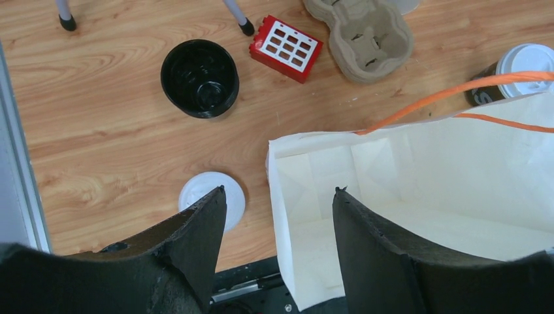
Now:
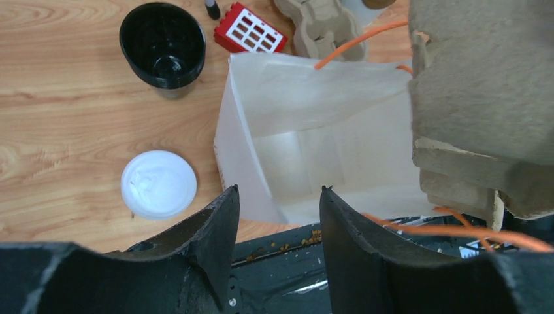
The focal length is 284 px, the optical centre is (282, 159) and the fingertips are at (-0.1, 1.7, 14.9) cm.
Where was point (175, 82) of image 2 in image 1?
[214, 112]
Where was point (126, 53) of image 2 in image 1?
[168, 94]
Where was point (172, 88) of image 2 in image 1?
[214, 116]
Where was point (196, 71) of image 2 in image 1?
[234, 95]
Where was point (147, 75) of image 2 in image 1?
[189, 112]
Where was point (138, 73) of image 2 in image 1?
[182, 109]
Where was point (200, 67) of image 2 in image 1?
[236, 90]
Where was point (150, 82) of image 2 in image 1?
[194, 115]
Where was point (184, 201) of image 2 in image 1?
[235, 217]
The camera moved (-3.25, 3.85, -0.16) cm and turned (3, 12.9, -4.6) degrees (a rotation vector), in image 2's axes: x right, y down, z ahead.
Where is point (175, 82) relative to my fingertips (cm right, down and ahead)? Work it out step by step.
Same point in image 1: (214, 112)
Lens distortion: small
With the camera's turn undone = (214, 112) rotated by (-3, -12.9, 4.6) degrees = (146, 116)
Parallax in y = 116 - 82 = 34 px
Pixels from centre = 116 - 159 = -43 px
Depth = (focal length * move down - pixels from centre * move ahead) / parallax = (284 * 3.85 - (-43) * (-0.16)) / 34 = (1093.4 - 6.88) / 34 = 1086.52 / 34 = 32.0 cm
Right of the camera = (x - centre x) * depth / focal length = (175 - 282) * 32.0 / 284 = -12.1 cm
Down from the camera = (y - centre y) * depth / focal length = (82 - 159) * 32.0 / 284 = -8.7 cm
Offset = (right, down, depth) - fingertips = (-12.1, -8.7, 32.0) - (-0.1, 1.7, 14.9) = (-12.0, -10.4, 17.1) cm
Would the fingertips close on that exact spot? no
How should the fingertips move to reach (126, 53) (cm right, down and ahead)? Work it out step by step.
Same point in image 1: (168, 94)
Lens distortion: small
With the camera's turn undone = (168, 94) rotated by (-3, -12.9, 4.6) degrees = (93, 90)
Parallax in y = 90 - 53 = 37 px
Pixels from centre = 90 - 159 = -69 px
Depth = (focal length * move down - pixels from centre * move ahead) / parallax = (284 * 3.85 - (-69) * (-0.16)) / 37 = (1093.4 - 11.04) / 37 = 1082.36 / 37 = 29.3 cm
Right of the camera: about -16.4 cm
Down from the camera: about -11.1 cm
Offset = (right, down, depth) - fingertips = (-16.4, -11.1, 29.3) - (-0.1, 1.7, 14.9) = (-16.3, -12.8, 14.4) cm
Would the fingertips close on that exact spot? no
